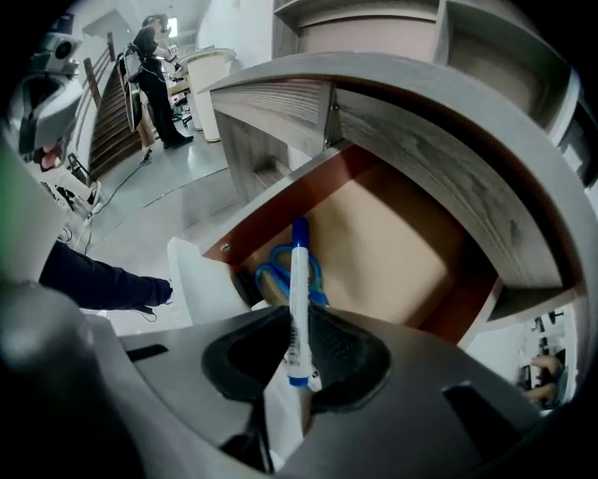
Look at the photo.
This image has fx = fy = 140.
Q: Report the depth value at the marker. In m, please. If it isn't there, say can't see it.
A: It's 0.105 meters away.
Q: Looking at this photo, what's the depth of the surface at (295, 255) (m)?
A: I'd estimate 0.118 meters.
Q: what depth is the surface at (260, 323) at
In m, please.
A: 0.075 meters.
